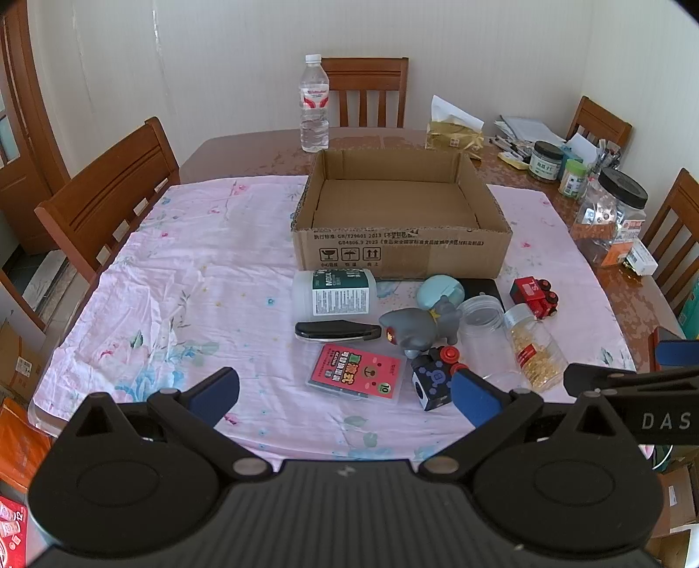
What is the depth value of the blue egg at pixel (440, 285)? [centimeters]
35.7 cm.
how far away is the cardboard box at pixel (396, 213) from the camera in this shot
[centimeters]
46.5 cm.
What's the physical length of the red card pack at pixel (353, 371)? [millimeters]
79 mm.
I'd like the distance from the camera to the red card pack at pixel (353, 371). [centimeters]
29.9 cm.
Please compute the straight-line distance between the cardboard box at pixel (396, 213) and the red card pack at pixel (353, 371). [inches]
10.3 in.
